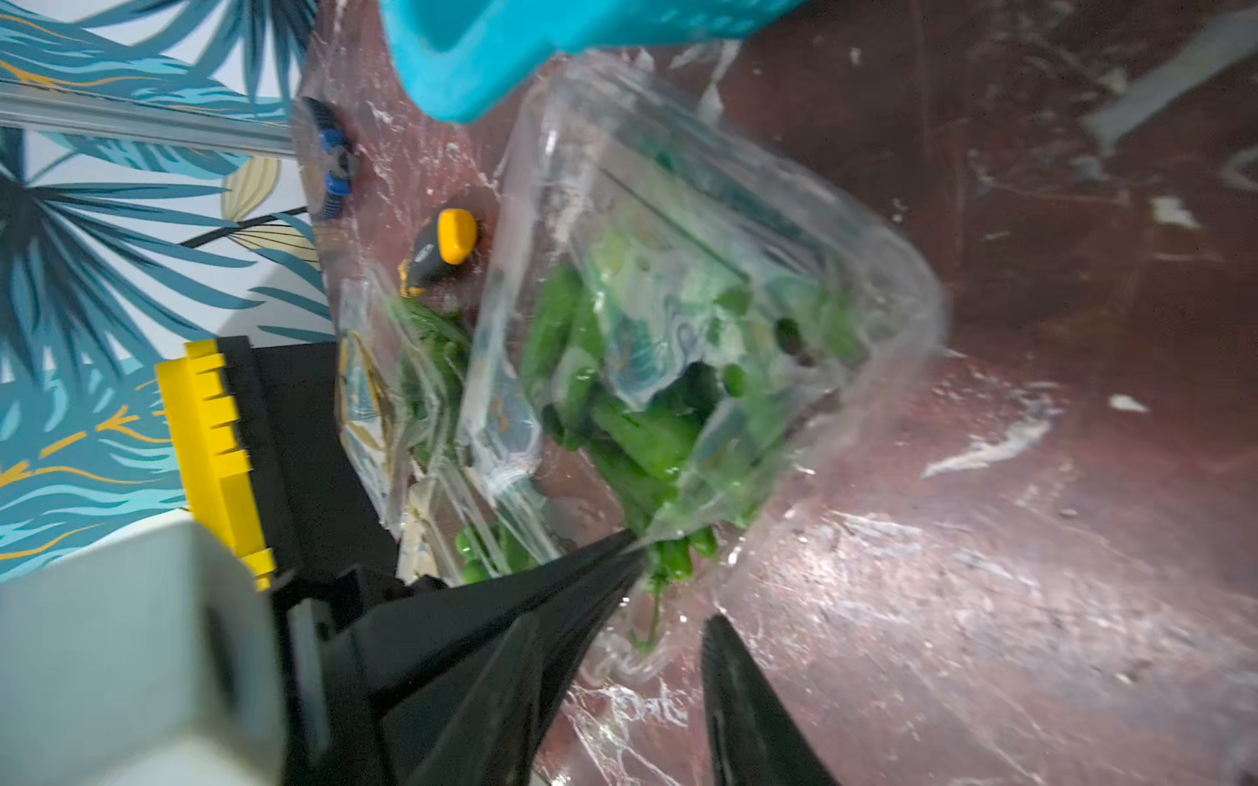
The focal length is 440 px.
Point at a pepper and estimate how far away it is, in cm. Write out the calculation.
Pixel: (652, 435)
Endpoints: (627, 454), (652, 405)
Apparent size = √((652 - 627)² + (454 - 405)²) = 55 px
Actual size ≈ 1.9 cm
Distance = focal length × actual size / apparent size = 440 × 1.9 / 55 = 15.2 cm
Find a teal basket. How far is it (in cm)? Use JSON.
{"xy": [469, 47], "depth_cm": 8.8}
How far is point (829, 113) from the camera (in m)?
0.14
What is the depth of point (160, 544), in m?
0.07
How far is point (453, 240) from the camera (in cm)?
28.3
